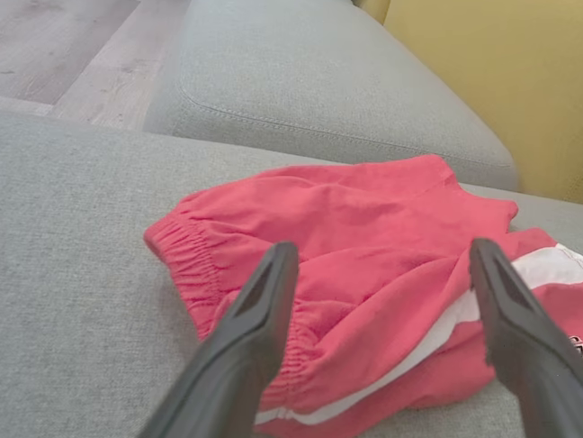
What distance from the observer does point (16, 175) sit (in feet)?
0.998

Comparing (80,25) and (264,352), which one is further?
(80,25)

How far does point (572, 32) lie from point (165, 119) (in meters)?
0.636

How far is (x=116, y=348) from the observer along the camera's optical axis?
20.8 centimetres

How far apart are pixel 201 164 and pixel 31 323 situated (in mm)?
182

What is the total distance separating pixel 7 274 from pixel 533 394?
23.9 cm

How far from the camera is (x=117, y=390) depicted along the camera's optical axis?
192 millimetres

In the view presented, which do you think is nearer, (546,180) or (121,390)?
(121,390)

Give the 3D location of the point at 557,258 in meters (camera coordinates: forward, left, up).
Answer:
(0.296, -0.195, -0.029)

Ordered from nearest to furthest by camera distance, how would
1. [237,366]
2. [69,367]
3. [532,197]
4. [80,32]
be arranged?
1. [237,366]
2. [69,367]
3. [532,197]
4. [80,32]

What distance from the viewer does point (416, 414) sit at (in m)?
0.201

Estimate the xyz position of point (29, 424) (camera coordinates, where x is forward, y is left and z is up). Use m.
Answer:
(0.178, 0.094, -0.075)

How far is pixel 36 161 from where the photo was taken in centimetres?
32.2

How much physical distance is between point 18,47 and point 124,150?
1298mm

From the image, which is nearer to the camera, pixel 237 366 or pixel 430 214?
pixel 237 366

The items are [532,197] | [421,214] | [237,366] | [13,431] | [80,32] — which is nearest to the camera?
[237,366]

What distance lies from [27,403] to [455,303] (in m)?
0.185

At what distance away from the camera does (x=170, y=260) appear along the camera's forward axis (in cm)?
19.4

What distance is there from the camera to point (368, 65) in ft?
2.522

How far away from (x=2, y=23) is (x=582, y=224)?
173.0 centimetres

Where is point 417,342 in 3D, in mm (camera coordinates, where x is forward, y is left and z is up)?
(172, -50, -50)

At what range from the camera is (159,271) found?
24.9 cm

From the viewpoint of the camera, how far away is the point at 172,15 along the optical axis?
2.090 meters
